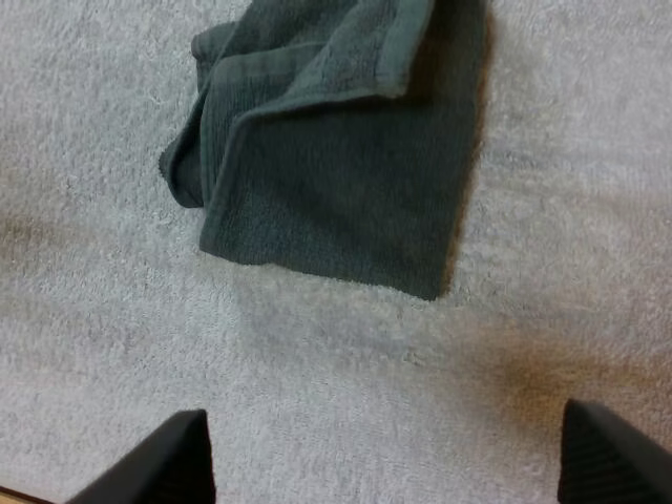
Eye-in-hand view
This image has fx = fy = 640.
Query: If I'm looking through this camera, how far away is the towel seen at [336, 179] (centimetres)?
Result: Looks like 31.1 centimetres.
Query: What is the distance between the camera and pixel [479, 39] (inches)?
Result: Pixel [479, 39] sits about 12.0 inches away.
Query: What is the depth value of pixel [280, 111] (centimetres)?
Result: It's about 31.1 centimetres away.
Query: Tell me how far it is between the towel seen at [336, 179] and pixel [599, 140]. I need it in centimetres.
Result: The distance is about 12.0 centimetres.
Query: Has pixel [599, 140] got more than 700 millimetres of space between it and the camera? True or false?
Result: False.
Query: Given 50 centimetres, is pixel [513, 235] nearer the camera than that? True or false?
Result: True.
